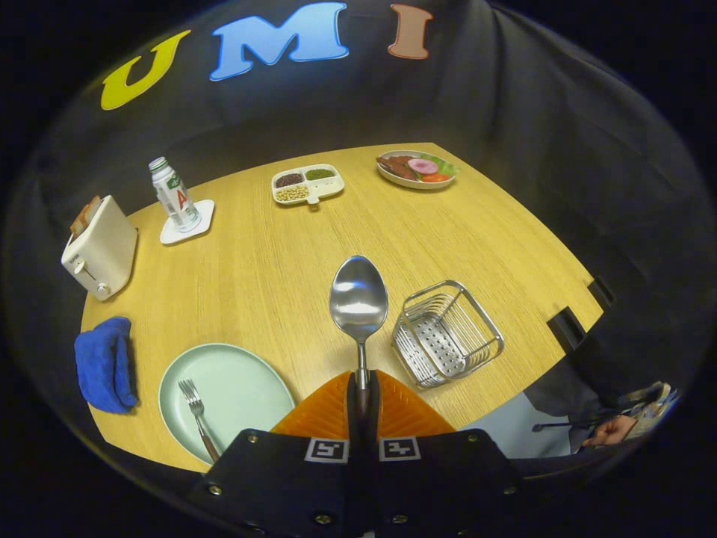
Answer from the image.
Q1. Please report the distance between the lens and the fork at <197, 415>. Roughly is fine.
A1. The camera is 20 cm from the fork at <197, 415>.

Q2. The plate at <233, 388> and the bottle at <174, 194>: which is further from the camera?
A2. The bottle is deeper.

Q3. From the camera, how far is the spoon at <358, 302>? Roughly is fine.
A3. Close to 15 cm.

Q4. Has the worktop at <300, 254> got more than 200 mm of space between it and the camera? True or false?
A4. true

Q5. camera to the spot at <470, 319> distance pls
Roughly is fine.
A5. Around 29 cm.

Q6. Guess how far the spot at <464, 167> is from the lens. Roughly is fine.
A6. Estimated at 58 cm.

